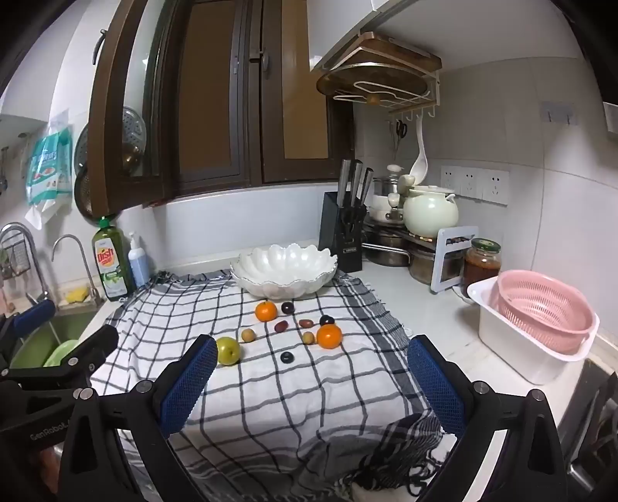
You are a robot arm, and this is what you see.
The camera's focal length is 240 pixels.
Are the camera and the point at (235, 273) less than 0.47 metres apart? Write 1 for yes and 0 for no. 0
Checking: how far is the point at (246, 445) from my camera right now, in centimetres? The point at (246, 445) sits about 23.7 centimetres away.
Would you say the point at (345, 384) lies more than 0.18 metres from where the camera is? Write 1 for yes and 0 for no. 1
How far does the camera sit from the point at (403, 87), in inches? 18.9 inches.
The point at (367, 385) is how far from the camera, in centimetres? It's about 31.2 centimetres away.
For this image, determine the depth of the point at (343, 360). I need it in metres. I'd say 0.368 metres.
